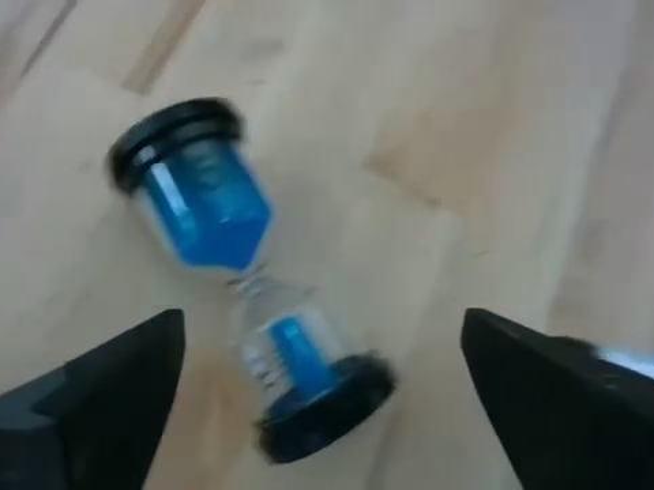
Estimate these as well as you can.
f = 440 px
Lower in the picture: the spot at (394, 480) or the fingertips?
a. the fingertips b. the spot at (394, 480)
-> b. the spot at (394, 480)
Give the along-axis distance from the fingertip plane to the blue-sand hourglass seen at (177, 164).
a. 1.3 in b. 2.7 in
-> a. 1.3 in
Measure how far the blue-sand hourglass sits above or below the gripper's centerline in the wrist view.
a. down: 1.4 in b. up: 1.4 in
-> b. up: 1.4 in
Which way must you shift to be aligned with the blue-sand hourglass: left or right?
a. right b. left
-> b. left
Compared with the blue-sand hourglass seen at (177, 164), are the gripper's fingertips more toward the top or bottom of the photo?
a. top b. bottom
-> b. bottom
